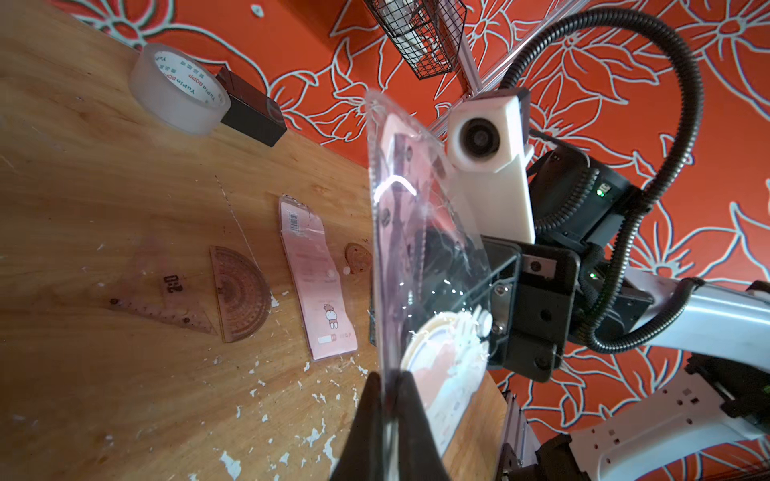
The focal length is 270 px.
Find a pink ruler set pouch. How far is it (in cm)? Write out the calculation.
Pixel: (330, 331)
Edge pixels: (294, 199), (335, 354)
Span in the image = √((335 − 294)² + (354 − 199)²) = 160 px
Real span ≈ 22.3 cm
Distance = focal length × real span ÷ span in the image = 270 × 22.3 ÷ 160 = 37.6 cm
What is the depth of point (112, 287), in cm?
20.5
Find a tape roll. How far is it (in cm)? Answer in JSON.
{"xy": [172, 85], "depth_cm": 31.1}
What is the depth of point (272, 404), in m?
0.25
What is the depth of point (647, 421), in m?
0.36
